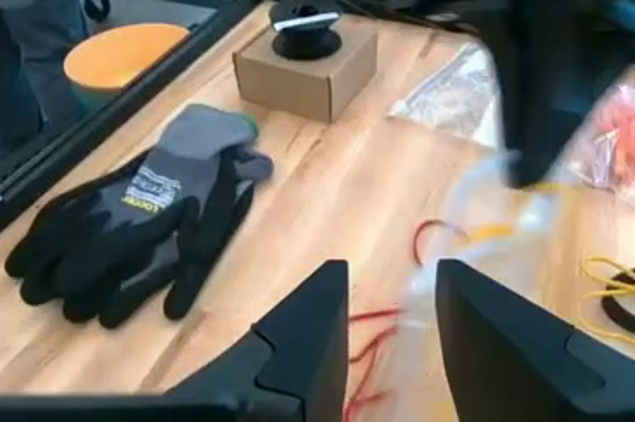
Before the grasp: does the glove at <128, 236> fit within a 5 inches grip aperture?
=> nope
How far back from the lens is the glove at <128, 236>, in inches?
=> 16.0 inches
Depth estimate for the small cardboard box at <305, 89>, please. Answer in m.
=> 0.522 metres
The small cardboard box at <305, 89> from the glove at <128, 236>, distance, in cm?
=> 21.0 centimetres
